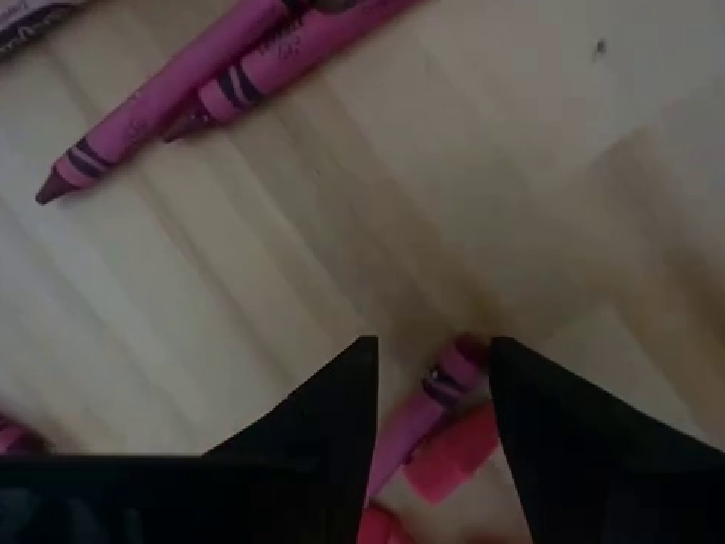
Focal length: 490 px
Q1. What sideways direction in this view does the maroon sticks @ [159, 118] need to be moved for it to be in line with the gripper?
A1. right

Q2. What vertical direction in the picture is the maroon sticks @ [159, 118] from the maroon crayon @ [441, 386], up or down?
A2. up

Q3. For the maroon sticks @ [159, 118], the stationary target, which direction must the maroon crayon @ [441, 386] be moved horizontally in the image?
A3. left

